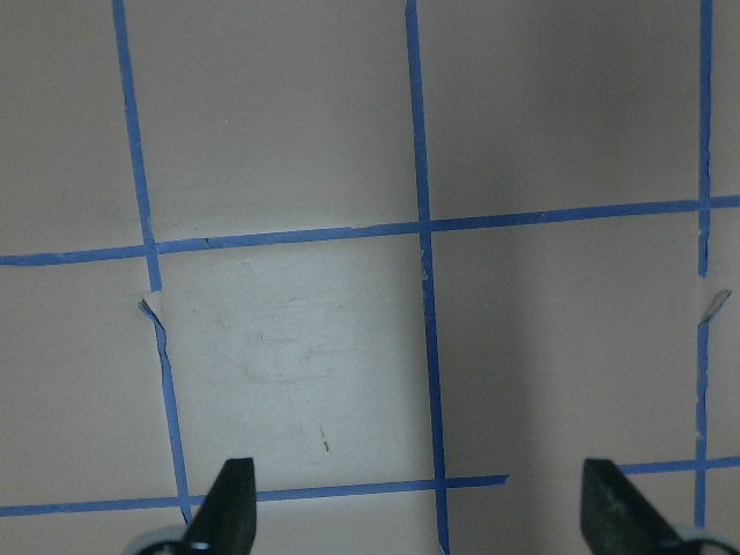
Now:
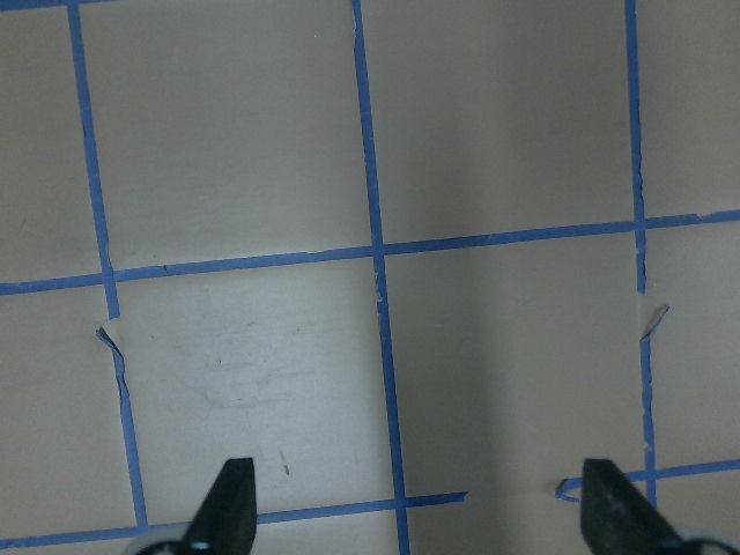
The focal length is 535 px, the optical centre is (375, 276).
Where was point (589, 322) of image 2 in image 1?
[644, 305]
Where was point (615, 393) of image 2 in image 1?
[668, 380]
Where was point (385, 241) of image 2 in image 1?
[432, 216]
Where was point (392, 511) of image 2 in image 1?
[431, 491]
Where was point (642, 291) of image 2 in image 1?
[703, 275]
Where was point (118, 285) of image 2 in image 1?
[160, 257]
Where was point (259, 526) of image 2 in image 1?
[298, 501]
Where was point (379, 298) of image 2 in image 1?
[425, 276]
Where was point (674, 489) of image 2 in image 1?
[725, 480]
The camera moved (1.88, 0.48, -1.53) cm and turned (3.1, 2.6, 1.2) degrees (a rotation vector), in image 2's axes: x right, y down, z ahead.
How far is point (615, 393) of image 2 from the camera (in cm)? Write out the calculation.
In image 1: (668, 380)
Lens distortion: small
Without the rotation = (668, 380) rotated by (-3.1, -2.6, -1.2) degrees = (643, 402)
Disparity in x = 643 - 615 = 28 px
Pixels from centre = 643 - 375 = 268 px
Depth = (focal length × move right - pixels from centre × move ahead) / disparity = (535 × 1.88 - 268 × (-1.53)) / 28 = (1005.8 - (-410.04)) / 28 = 1415.84 / 28 = 50.6 cm
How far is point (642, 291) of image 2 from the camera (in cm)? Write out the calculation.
In image 1: (703, 275)
Lens distortion: small
Without the rotation = (703, 275) rotated by (-3.1, -2.6, -1.2) degrees = (671, 297)
Disparity in x = 671 - 642 = 29 px
Pixels from centre = 671 - 375 = 296 px
Depth = (focal length × move right - pixels from centre × move ahead) / disparity = (535 × 1.88 - 296 × (-1.53)) / 29 = (1005.8 - (-452.88)) / 29 = 1458.68 / 29 = 50.3 cm
